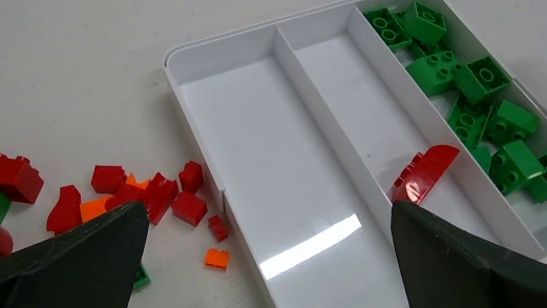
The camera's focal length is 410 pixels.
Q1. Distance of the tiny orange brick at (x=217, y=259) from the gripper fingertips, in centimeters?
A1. 14.9

